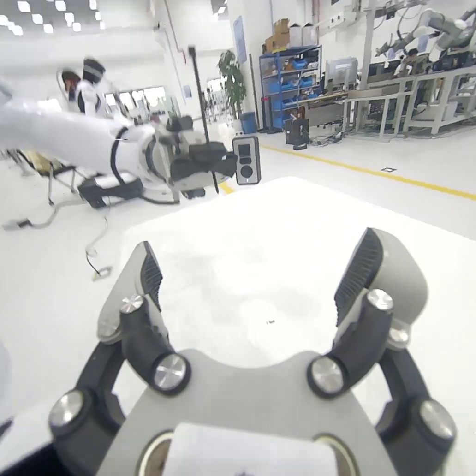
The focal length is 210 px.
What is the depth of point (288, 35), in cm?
394.2
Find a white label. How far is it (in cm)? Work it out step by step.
Location: (205, 455)
Edge pixels: (168, 455), (334, 455)
Size in pixels = 334 − 168 = 166 px
Actual size ≈ 3.3 cm
Depth = focal length × actual size / size in pixels = 210 × 3.3 / 166 = 4.2 cm
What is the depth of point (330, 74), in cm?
348.3
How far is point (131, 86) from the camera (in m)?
5.351
